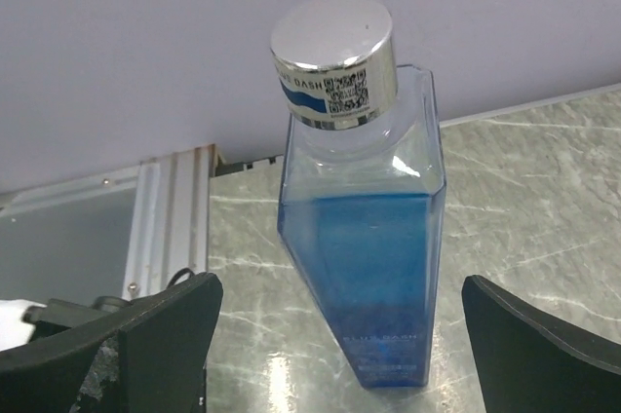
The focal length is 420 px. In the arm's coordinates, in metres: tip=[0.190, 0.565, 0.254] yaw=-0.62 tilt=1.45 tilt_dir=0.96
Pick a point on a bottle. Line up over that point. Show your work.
Bottle: pixel (363, 180)
Spot straight below the gripper: (385, 411)
Offset right in the image ≈ 0.013 m, ignoring height (the point only appears left of the landing spot because of the viewpoint)
Offset up in the image ≈ 0.017 m
Image right, in the arm's axes = (cos(yaw), sin(yaw)) = (cos(-0.62), sin(-0.62)) = (0.814, -0.581)
Image up, in the arm's axes = (-sin(yaw), cos(yaw)) = (0.581, 0.814)
Move = offset right × image right + offset up × image up = 0.013 × (0.814, -0.581) + 0.017 × (0.581, 0.814) = (0.020, 0.006) m
New position = tip + move = (0.190, 0.565) + (0.020, 0.006) = (0.210, 0.571) m
Length of the move = √(0.020² + 0.006²) = 0.021 m
Already lined up (within 0.02 m)? 0.021 ≥ 0.02, so no
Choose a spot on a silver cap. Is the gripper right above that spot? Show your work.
Silver cap: pixel (333, 33)
Spot straight below the gripper: (385, 411)
Offset right in the image ≈ 0.009 m, ignoring height (the point only appears left of the landing spot because of the viewpoint)
Offset up in the image ≈ 0.037 m
Image right, in the arm's axes = (cos(yaw), sin(yaw)) = (cos(-0.62), sin(-0.62)) = (0.814, -0.581)
Image up, in the arm's axes = (-sin(yaw), cos(yaw)) = (0.581, 0.814)
Move = offset right × image right + offset up × image up = 0.009 × (0.814, -0.581) + 0.037 × (0.581, 0.814) = (0.029, 0.025) m
New position = tip + move = (0.190, 0.565) + (0.029, 0.025) = (0.219, 0.590) m
Length of the move = √(0.029² + 0.025²) = 0.038 m
Lined up (within 0.02 m)? 0.038 ≥ 0.02, so no
